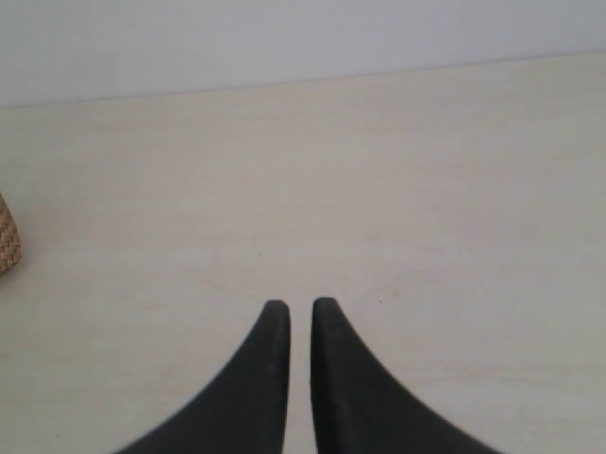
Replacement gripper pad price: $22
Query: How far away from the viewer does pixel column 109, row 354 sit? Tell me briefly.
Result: It's 33.4 cm away.
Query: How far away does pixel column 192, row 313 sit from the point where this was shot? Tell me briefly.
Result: About 35.2 cm.
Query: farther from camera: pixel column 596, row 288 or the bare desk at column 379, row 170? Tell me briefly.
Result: The bare desk at column 379, row 170 is further.
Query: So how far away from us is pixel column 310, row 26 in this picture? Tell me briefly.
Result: Roughly 61.1 cm from the viewpoint.
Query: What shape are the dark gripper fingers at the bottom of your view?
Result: Long, tapering wedges
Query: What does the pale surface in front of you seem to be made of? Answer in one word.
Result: Wood
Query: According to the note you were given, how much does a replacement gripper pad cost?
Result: It costs $22
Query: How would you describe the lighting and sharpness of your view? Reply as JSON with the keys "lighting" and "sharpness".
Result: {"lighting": "soft and even", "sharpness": "slightly soft"}
